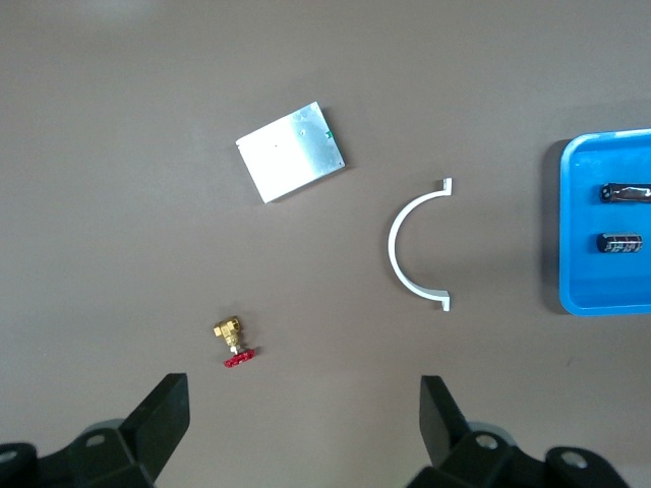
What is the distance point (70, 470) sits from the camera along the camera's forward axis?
0.096m

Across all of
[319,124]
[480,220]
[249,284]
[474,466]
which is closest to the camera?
[474,466]

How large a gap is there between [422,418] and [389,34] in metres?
0.565

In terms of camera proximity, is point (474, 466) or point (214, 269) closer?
point (474, 466)

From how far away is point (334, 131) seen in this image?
0.594m

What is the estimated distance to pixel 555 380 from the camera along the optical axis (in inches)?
24.74

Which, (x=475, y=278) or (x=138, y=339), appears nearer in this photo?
(x=475, y=278)

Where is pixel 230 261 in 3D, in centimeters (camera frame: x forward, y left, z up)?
(63.6, 15.9, -2.2)

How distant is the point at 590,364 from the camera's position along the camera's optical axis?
2.034 ft

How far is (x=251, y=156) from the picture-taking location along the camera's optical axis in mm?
569

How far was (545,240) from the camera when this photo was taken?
0.595 metres

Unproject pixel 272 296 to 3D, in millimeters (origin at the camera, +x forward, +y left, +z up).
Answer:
(640, 92, -78)

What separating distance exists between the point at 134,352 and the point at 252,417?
0.232 m

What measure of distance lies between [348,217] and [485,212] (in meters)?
0.208

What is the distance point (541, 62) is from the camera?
55.8 cm

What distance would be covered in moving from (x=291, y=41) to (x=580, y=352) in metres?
0.654

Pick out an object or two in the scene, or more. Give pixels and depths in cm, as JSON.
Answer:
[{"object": "tray", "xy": [566, 234], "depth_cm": 55.9}, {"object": "capacitor", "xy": [624, 191], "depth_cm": 55.0}]

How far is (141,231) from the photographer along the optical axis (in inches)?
25.14
